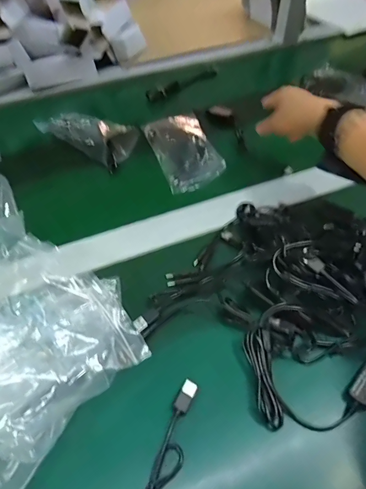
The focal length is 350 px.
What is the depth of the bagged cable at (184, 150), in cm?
57.0
